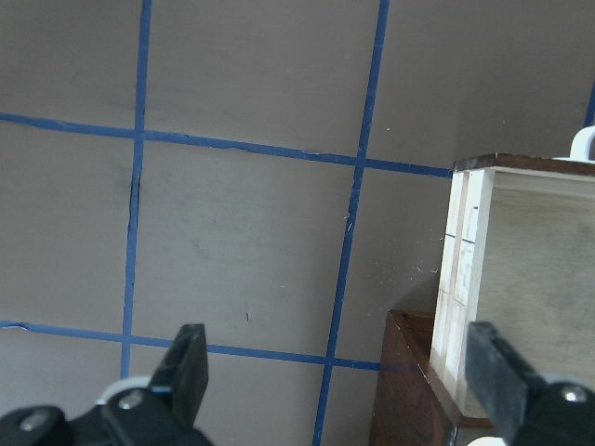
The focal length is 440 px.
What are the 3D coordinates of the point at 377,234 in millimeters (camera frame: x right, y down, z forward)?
(82, 14, 489)

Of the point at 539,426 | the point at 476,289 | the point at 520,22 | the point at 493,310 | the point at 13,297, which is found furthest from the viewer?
the point at 13,297

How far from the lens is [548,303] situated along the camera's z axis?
1.243ft

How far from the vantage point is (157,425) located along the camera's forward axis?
3.38 inches

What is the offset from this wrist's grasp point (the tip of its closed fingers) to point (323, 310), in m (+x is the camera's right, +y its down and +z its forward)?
(0.010, 0.064, 0.345)

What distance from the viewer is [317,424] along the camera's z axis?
530mm

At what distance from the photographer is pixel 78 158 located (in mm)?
468

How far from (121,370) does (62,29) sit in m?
0.381

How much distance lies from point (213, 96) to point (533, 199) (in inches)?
12.83

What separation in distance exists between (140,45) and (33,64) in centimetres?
11.5

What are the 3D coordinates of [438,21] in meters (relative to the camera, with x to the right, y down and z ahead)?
(0.138, -0.208, 0.450)

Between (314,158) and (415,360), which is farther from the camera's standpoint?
(314,158)

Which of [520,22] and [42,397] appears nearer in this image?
[520,22]

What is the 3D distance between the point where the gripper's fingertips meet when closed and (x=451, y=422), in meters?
0.195

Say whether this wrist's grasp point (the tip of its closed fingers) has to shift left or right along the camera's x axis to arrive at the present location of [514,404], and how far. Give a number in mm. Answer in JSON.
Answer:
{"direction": "right", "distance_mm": 41}

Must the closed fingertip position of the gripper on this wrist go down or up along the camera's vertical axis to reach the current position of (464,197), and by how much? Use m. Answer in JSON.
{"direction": "up", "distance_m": 0.059}

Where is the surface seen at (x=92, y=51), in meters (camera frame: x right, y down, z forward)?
(-0.220, -0.177, 0.449)

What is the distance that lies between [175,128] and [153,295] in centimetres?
19.0

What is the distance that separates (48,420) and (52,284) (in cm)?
46.4

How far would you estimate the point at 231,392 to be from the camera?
52.0 centimetres

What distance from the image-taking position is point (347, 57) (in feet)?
1.492

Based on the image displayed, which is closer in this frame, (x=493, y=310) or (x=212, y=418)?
(x=493, y=310)

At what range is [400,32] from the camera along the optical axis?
0.451 metres

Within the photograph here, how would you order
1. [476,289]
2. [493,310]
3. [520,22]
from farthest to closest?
1. [520,22]
2. [493,310]
3. [476,289]

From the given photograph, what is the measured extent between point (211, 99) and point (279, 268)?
0.198 metres

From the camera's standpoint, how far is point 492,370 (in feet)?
0.397

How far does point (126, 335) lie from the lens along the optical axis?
50.5 centimetres
